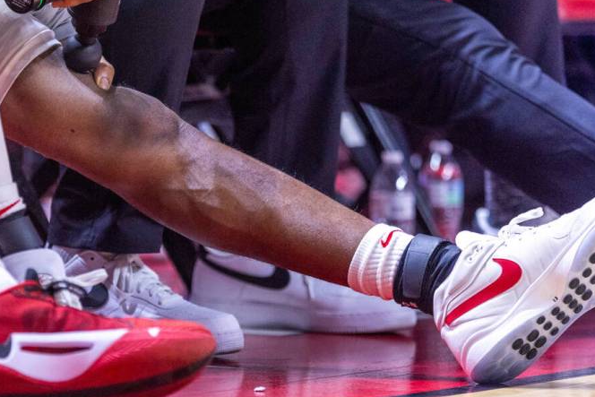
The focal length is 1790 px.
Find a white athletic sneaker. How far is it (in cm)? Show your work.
Location: (288, 297)
Endpoints: (193, 278), (413, 324)
Apparent span = √((413 − 193)² + (324 − 278)²) = 225 px
Actual span ≈ 29.6 cm
Distance from the camera = focal length × actual span ÷ apparent span = 1790 × 29.6 ÷ 225 = 235.5 cm
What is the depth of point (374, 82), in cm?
255.0
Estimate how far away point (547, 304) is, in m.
1.80
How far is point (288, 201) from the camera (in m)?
1.90
